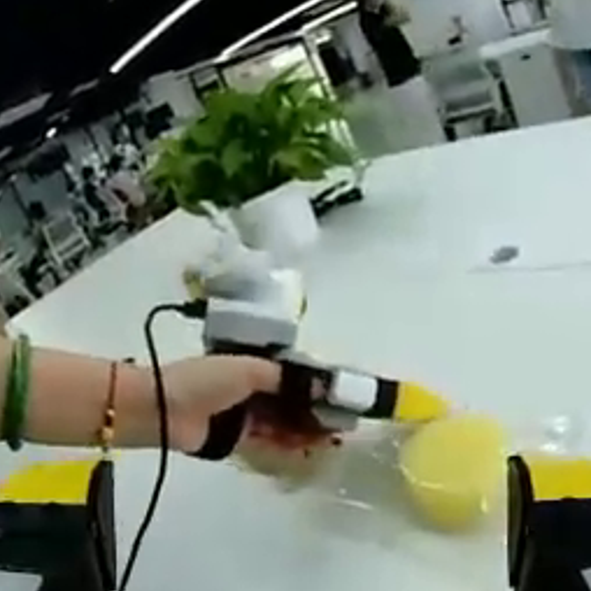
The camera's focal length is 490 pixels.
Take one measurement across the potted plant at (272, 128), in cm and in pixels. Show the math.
Real size ≈ 27.7 cm
Endpoints: (228, 210), (301, 77)
Apparent size = √((301 − 228)² + (210 − 77)²) = 152 px
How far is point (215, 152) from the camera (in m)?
0.83
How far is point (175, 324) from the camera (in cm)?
83.5
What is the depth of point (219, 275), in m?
0.34
